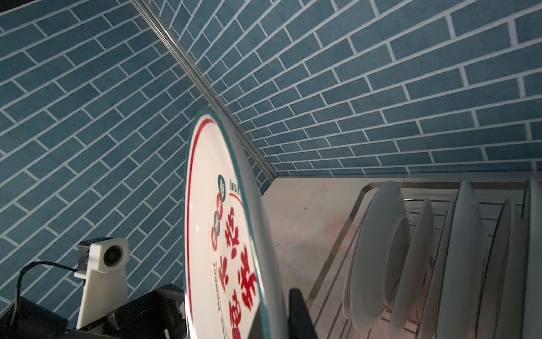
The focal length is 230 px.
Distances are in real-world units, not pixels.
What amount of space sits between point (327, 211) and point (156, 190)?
552mm

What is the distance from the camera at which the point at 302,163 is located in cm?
85.4

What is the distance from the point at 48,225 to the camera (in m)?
0.624

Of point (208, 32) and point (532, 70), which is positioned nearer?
point (532, 70)

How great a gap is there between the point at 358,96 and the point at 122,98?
27.15 inches

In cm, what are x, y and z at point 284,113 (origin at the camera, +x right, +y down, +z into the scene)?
(4.6, -16.1, 72.1)

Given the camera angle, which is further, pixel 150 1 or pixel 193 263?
pixel 150 1

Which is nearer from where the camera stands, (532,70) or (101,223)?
(532,70)

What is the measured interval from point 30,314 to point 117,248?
9.9 centimetres

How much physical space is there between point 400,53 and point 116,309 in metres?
0.542

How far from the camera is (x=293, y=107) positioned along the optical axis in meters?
0.680

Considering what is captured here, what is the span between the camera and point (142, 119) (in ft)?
2.491

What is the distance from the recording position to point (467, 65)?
365 millimetres

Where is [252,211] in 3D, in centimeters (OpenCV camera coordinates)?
(-0.6, 1.3, 7.7)

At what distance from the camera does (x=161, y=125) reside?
793mm

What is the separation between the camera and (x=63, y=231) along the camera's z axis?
64.0 centimetres

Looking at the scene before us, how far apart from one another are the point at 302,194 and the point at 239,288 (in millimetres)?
657

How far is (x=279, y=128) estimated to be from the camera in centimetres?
79.2

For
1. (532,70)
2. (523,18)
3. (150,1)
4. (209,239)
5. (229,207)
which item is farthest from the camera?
(150,1)

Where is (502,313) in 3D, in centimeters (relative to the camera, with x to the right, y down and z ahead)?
(18.5, 10.7, 17.8)

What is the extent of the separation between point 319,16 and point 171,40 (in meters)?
0.566

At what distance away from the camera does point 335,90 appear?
21.67 inches

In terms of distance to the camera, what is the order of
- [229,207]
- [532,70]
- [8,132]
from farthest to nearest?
1. [8,132]
2. [532,70]
3. [229,207]
